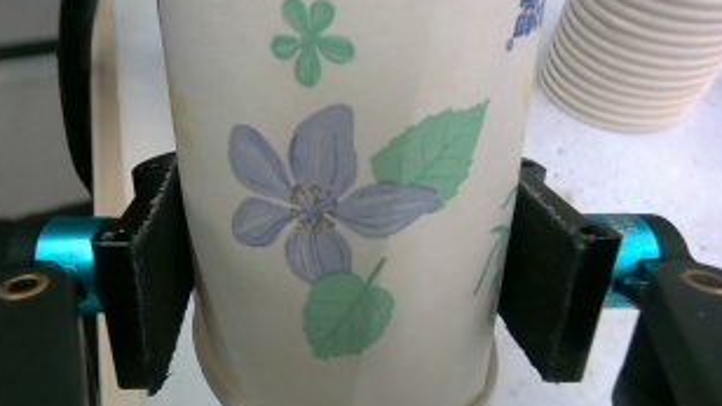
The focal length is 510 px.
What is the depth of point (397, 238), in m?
0.073
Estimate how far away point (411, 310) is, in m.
0.078
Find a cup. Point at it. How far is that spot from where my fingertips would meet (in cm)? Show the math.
Where the fingertips would meet: pixel (333, 245), depth: about 11.2 cm
Cup: pixel (350, 41), depth: about 6.2 cm
Forward = object depth - fingertip depth = 6.2 - 11.2 = -5.0 cm
Right of the fingertips: about -0.2 cm
Down from the fingertips: about -2.8 cm
Total distance = sqrt(forward^2 + right^2 + down^2) = sqrt((-5.0)^2 + (-0.2)^2 + (-2.8)^2) = 5.7 cm
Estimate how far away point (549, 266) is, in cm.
8.1
